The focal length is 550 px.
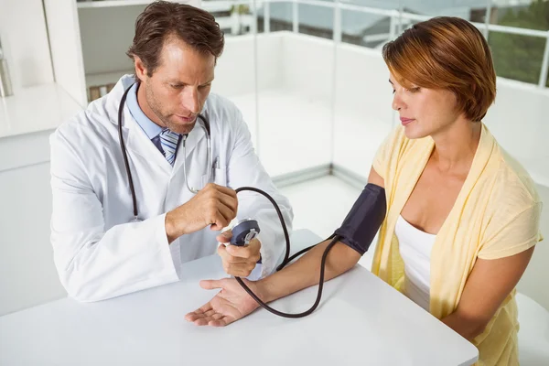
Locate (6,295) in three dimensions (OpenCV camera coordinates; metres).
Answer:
(-0.98, 0.41, 2.02)

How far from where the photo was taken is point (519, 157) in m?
2.81

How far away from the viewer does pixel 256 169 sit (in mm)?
1530

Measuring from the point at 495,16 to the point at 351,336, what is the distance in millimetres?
2376

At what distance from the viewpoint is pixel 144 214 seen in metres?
1.42

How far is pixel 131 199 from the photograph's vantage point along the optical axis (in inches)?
55.4

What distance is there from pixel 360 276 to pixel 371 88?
3031 millimetres

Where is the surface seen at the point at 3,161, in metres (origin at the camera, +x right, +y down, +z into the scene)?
(-0.89, -0.07, 1.81)

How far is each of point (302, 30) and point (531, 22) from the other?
6.23 ft

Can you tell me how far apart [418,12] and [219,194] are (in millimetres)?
2444

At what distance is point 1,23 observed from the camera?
86.9 inches

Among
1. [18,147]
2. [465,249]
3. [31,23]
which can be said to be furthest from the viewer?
[31,23]

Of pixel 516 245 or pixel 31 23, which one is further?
pixel 31 23

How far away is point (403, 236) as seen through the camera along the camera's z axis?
4.53 ft

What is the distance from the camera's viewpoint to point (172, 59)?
1263 mm

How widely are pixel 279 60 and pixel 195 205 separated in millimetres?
3507

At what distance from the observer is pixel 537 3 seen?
2.73m

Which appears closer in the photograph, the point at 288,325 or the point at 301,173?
the point at 288,325

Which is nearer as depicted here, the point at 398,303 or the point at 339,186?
the point at 398,303

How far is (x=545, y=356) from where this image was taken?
56.9 inches

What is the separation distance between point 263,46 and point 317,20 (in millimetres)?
501

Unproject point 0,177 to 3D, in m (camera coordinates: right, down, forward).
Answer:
(-0.91, -0.02, 1.83)

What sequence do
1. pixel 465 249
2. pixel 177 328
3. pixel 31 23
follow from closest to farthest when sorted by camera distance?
pixel 177 328, pixel 465 249, pixel 31 23
